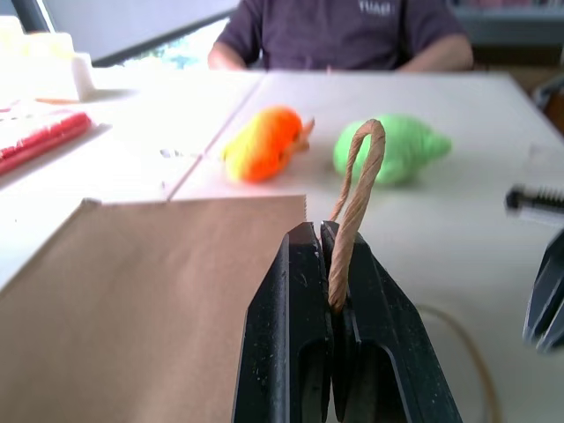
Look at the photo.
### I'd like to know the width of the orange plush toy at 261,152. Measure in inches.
Edge to edge, the orange plush toy at 261,152 spans 2.1 in.

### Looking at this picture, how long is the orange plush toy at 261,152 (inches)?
In the real world, the longest dimension of the orange plush toy at 261,152 is about 3.7 in.

